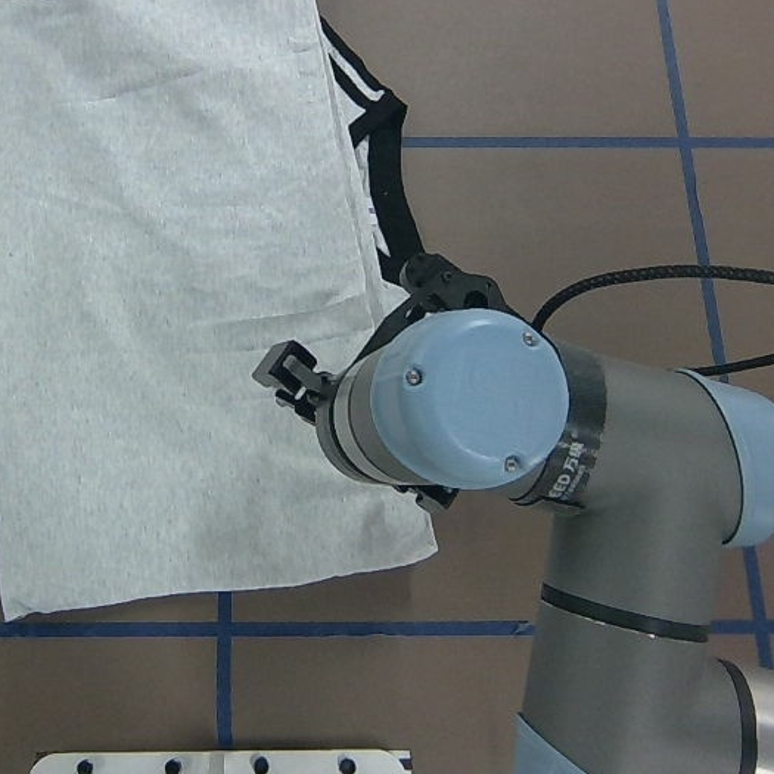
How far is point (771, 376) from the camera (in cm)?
82.7
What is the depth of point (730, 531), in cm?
47.2
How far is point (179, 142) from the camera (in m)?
0.893
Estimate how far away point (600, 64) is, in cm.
93.2
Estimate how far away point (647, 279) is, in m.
0.857
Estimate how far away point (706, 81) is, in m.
0.929
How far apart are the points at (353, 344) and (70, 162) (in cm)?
28.7
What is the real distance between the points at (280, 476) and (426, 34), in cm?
42.5
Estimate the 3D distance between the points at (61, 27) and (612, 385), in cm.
62.9
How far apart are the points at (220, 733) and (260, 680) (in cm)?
4.5
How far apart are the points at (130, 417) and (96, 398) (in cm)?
3.3
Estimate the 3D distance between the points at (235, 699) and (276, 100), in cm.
48.5
